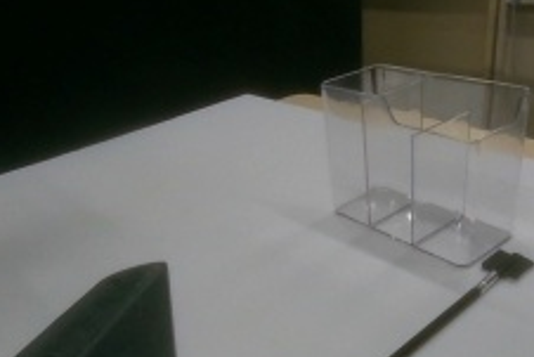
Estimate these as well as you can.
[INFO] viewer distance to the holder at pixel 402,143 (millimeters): 320
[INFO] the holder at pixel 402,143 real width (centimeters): 13.2
